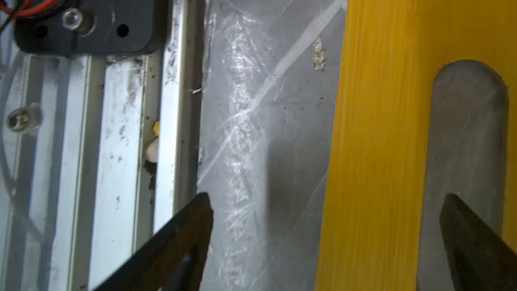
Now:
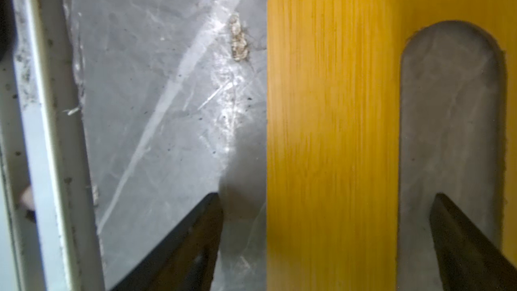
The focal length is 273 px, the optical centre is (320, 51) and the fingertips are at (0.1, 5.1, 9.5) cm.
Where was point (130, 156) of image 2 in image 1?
[230, 129]
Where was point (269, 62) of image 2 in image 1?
[340, 74]
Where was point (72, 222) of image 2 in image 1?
[180, 173]
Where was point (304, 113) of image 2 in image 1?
[361, 113]
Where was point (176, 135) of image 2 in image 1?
[265, 117]
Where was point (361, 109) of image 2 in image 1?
[402, 115]
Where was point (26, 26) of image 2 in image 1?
[178, 29]
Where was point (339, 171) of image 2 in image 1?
[383, 157]
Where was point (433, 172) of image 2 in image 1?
[451, 170]
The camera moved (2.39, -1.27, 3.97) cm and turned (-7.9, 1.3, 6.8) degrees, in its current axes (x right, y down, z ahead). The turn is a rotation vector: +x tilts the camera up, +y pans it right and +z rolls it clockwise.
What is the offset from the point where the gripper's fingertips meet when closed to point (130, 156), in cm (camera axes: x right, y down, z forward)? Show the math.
Match in image 1: (230, 129)
Lens distortion: small
Without the rotation = (230, 129) rotated by (7.9, -1.3, -6.8) degrees = (234, 100)
Shift in x = 234 − 130 = 104 px
Pixels from centre = 234 − 320 = -86 px
Depth = (focal length × move right − pixels from centre × move ahead) / shift = (273 × 2.39 − (-86) × 3.97) / 104 = (652.47 − (-341.42)) / 104 = 993.89 / 104 = 9.6 cm
Right of the camera ≈ -6.7 cm
Down from the camera ≈ 3.4 cm
Offset = (right, down, depth) − fingertips = (-6.7, 3.4, 9.6) − (0.1, 5.1, 9.5) = (-6.8, -1.7, 0.1) cm
Would the fingertips close on that exact spot? no
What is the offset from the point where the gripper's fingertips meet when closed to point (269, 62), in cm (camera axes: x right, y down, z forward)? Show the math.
Match in image 1: (340, 74)
Lens distortion: small
Without the rotation = (340, 74) rotated by (7.9, -1.3, -6.8) degrees = (334, 34)
Shift in x = 334 − 269 = 65 px
Pixels from centre = 334 − 320 = 14 px
Depth = (focal length × move right − pixels from centre × move ahead) / shift = (273 × 2.39 − 14 × 3.97) / 65 = (652.47 − 55.58) / 65 = 596.89 / 65 = 9.2 cm
Right of the camera = (x − centre x) × depth / focal length = (269 − 320) × 9.2 / 273 = -1.7 cm
Down from the camera = (y − centre y) × depth / focal length = (62 − 51) × 9.2 / 273 = 0.4 cm
Offset = (right, down, depth) − fingertips = (-1.7, 0.4, 9.2) − (0.1, 5.1, 9.5) = (-1.8, -4.7, -0.3) cm
Would the fingertips close on that exact spot? no
